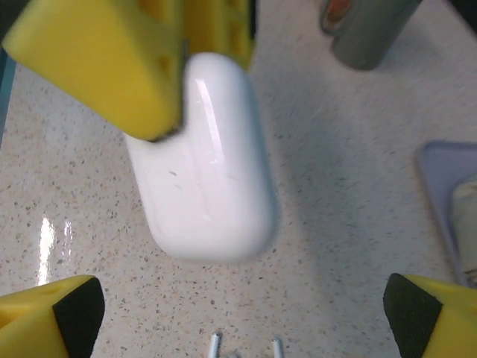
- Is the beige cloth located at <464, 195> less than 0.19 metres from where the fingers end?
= No
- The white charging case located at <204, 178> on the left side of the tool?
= Yes
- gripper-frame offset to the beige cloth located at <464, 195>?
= 0.240 metres to the right, 0.079 metres down and 0.205 metres forward
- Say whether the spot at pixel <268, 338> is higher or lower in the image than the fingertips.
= Lower
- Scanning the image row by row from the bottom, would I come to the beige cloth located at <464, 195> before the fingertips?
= No
